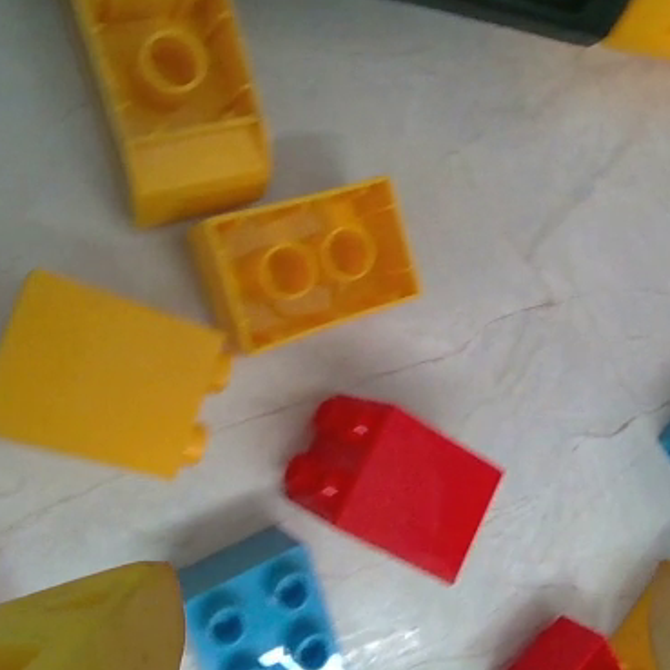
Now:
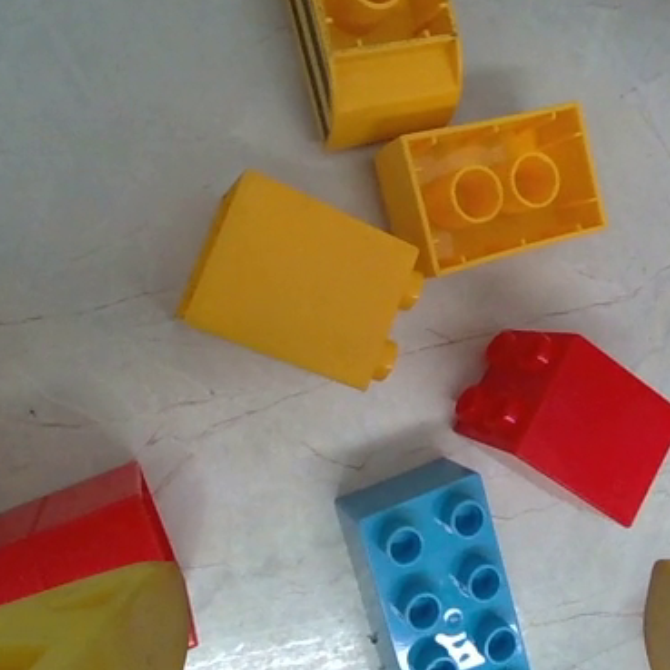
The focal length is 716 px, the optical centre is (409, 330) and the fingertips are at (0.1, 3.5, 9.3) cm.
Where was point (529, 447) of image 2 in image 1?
[349, 517]
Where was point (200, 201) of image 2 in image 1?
out of view
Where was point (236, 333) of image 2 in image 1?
[25, 437]
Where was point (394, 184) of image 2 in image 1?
[206, 262]
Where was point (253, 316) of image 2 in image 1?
[43, 419]
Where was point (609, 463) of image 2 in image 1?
[428, 526]
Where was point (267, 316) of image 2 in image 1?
[60, 418]
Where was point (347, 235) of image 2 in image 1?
[144, 328]
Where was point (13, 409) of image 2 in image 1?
out of view
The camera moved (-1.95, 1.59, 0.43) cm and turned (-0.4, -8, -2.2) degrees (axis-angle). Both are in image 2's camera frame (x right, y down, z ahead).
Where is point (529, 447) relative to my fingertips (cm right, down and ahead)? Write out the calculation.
Match in image 1: (349, 517)
Lens distortion: small
Without the rotation = (349, 517) rotated by (0.4, 8, 2.2) degrees = (442, 511)
Disparity in x = 442 - 529 = -87 px
Pixels from centre = 442 - 409 = 33 px
Depth = (focal length * move right - pixels from centre * move ahead) / disparity = (716 * (-1.95) - 33 * 0.43) / (-87) = (-1396.2 - 14.19) / (-87) = -1410.39 / (-87) = 16.2 cm
Right of the camera = (x - centre x) * depth / focal length = (529 - 409) * 16.2 / 716 = 2.7 cm
Down from the camera = (y - centre y) * depth / focal length = (447 - 330) * 16.2 / 716 = 2.6 cm
Offset = (right, down, depth) - fingertips = (2.7, 2.6, 16.2) - (0.1, 3.5, 9.3) = (2.6, -0.9, 6.9) cm
If I closed now, would that point be between the fingertips? no
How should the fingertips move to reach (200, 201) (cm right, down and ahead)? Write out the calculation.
Match in image 1: out of view, so can't triangulate
Depth ~ 16.2 cm
Right of the camera = (x - centre x) * depth / focal length = (200 - 409) * 16.2 / 716 = -4.7 cm
Down from the camera = (y - centre y) * depth / focal length = (201 - 330) * 16.2 / 716 = -2.9 cm
Offset = (right, down, depth) - fingertips = (-4.7, -2.9, 16.2) - (0.1, 3.5, 9.3) = (-4.8, -6.4, 6.9) cm
If I closed now, would that point be between the fingertips? no
